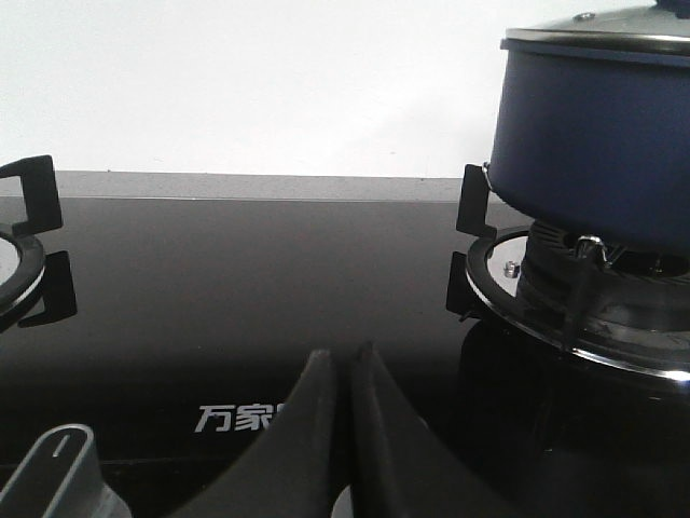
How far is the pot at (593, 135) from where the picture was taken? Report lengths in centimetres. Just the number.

24.2

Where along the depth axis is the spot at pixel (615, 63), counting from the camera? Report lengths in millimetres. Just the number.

226

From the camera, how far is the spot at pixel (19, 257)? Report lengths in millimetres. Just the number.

337

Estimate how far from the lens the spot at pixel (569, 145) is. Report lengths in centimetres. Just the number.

25.2

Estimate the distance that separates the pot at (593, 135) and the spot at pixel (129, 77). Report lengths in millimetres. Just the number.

421

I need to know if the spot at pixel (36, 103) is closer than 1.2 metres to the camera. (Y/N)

Y

